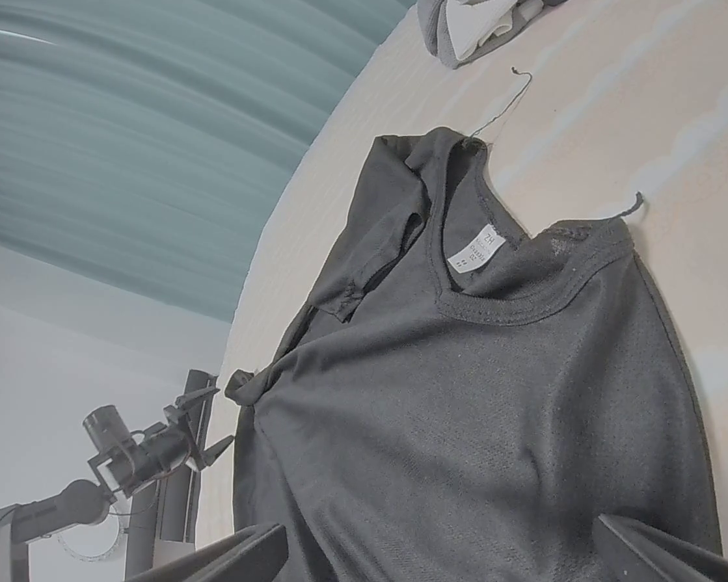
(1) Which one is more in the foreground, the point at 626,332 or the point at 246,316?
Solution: The point at 626,332
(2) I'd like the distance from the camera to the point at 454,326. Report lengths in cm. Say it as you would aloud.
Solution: Sixteen centimetres
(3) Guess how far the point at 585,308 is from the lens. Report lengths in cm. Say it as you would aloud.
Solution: Eleven centimetres
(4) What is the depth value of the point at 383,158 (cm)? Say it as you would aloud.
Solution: Twenty-nine centimetres
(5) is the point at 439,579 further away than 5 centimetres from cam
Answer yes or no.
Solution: Yes
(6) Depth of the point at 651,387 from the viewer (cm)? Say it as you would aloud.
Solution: Eight centimetres
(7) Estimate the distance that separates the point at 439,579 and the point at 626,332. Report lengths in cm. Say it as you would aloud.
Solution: Twelve centimetres
